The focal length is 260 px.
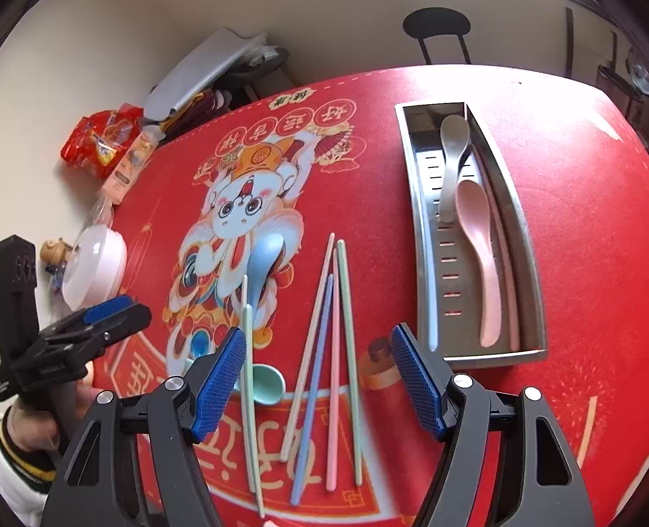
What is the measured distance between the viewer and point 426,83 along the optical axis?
1.072ft

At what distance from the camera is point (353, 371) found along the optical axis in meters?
0.198

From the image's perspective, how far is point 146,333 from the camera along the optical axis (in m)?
0.318

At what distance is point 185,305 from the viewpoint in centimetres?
30.6

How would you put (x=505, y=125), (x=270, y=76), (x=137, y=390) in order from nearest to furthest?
(x=505, y=125) < (x=137, y=390) < (x=270, y=76)

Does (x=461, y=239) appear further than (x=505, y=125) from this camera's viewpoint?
No

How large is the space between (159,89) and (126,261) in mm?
771

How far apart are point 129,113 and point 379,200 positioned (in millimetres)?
841

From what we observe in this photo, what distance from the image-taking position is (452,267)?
206mm

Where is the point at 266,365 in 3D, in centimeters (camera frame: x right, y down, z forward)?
(-5.1, 9.0, 21.2)

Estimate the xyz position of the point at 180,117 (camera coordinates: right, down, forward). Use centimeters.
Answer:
(-47.5, -49.2, 66.8)

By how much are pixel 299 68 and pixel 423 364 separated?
131.0cm

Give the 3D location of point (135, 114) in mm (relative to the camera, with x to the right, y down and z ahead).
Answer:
(-595, -480, 556)

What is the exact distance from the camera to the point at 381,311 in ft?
0.708

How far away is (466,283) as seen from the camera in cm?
19.6

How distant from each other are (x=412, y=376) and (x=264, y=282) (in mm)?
200

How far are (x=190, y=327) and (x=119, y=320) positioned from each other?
16.7 centimetres

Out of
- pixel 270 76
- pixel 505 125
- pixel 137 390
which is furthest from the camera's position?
pixel 270 76

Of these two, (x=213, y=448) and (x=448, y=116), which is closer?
(x=213, y=448)

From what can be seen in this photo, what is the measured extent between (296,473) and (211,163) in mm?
502

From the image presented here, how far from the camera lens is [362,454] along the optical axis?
167 millimetres

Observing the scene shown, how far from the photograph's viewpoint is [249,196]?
0.346m

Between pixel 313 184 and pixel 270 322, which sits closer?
pixel 270 322
